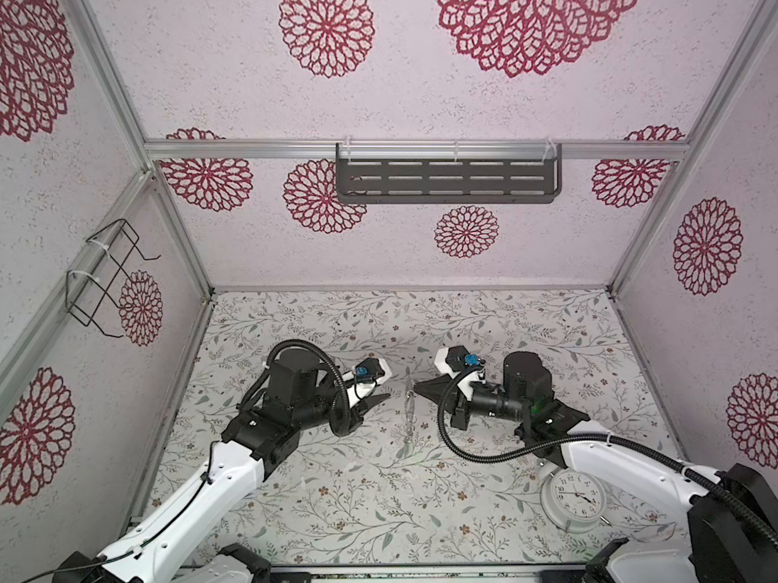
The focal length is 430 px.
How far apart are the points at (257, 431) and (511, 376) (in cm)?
36.3
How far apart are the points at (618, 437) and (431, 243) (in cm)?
75.3
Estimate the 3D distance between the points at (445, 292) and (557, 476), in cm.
58.9
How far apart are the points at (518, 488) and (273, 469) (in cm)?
52.9
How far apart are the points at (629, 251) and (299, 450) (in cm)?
99.8
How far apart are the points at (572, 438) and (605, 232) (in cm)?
75.9
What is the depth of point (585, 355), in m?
1.091
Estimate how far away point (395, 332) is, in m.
1.146
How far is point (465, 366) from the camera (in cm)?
65.5
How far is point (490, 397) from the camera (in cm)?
69.1
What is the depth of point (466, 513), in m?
0.851
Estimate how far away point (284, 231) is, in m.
1.131
